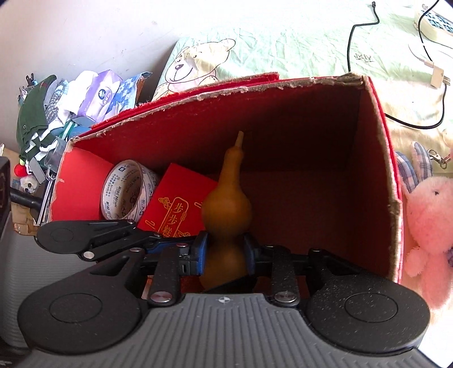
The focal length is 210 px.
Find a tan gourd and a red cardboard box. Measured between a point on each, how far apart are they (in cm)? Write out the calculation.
Tan gourd: pixel (227, 209), depth ≈ 13.5 cm
Red cardboard box: pixel (283, 127), depth ≈ 14.4 cm
Offset across the image ≈ 7.0 cm
Depth offset = 14.4 - 13.5 = 0.9 cm
Total distance = sqrt(offset across the image^2 + depth offset^2) = sqrt(7.0^2 + 0.9^2) = 7.1 cm
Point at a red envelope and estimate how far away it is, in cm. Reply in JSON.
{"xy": [178, 203], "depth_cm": 20.9}
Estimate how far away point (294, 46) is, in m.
0.283
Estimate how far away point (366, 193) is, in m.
0.113
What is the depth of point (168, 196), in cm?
21.7
